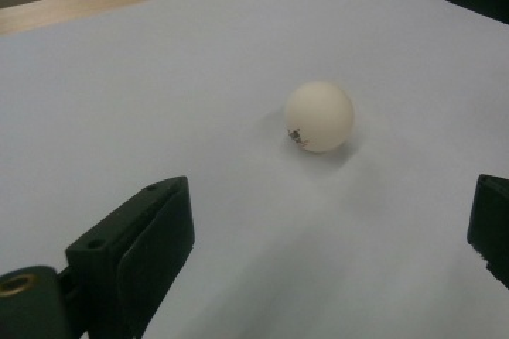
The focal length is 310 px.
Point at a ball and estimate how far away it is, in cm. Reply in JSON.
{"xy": [320, 116], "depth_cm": 15.9}
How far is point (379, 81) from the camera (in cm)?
23.9
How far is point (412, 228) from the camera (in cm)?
15.9
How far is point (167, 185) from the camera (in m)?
0.079
